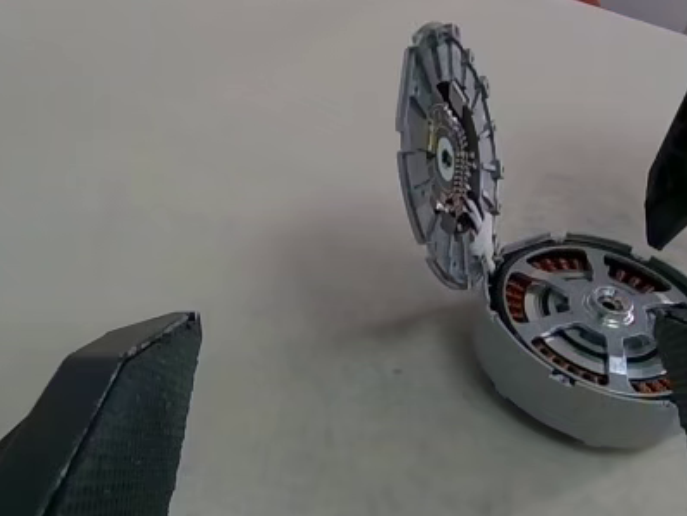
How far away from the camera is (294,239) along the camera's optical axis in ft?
0.971

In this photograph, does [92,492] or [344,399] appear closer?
[92,492]

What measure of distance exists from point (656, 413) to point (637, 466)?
22 millimetres

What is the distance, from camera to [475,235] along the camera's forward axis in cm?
23.5

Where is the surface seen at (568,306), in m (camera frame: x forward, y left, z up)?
(0.242, -0.081, -0.017)

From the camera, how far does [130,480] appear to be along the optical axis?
74 millimetres

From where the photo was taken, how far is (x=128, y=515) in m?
0.073

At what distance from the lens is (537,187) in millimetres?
359

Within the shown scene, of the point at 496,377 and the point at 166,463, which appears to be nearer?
the point at 166,463

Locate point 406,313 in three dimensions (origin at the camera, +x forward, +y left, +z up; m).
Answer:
(0.269, -0.025, -0.022)

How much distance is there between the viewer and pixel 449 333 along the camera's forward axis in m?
0.261

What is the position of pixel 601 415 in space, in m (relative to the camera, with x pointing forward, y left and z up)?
(0.216, -0.083, -0.051)

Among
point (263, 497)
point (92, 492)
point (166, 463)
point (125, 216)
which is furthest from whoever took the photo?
point (125, 216)

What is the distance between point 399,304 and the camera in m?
0.272

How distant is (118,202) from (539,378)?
194 mm

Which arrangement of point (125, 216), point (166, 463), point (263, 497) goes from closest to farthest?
point (166, 463) → point (263, 497) → point (125, 216)

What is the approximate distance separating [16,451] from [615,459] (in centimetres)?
20.8

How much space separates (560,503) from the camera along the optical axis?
208 millimetres

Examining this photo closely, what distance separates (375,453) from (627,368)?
0.088m

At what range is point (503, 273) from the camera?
0.251 meters

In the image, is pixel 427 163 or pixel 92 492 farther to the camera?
pixel 427 163

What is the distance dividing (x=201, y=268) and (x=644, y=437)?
174 mm

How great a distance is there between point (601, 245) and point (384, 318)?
0.303 ft
